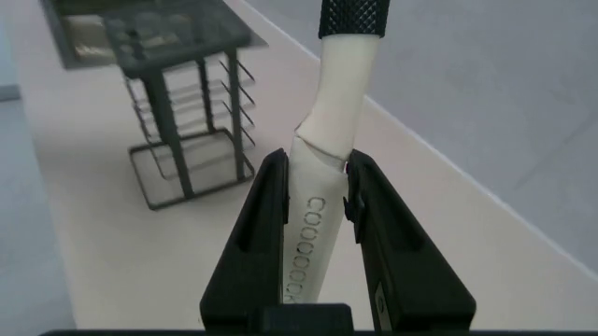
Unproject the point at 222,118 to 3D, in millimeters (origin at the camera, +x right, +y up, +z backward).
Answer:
(-135, 90, -545)

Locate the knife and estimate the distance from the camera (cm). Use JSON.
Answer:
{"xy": [322, 206], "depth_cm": 11.6}

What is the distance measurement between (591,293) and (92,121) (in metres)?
0.800

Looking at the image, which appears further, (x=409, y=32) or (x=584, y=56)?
(x=409, y=32)

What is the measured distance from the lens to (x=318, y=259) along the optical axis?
13.0 cm

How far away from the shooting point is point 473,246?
45.1 centimetres

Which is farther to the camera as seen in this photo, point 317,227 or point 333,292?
point 333,292

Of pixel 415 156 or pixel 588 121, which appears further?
pixel 415 156

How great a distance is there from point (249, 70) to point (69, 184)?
420 mm

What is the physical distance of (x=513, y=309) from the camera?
39.3cm

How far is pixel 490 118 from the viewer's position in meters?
0.496

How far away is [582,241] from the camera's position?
0.448m

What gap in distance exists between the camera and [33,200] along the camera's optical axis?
47.01 inches

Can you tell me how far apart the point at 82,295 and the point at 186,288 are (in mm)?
102

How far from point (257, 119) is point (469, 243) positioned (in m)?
0.406

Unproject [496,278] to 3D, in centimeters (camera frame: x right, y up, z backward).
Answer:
(27.7, -15.4, -42.0)

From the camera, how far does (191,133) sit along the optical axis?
497 millimetres

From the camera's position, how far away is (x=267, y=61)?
73.0 centimetres
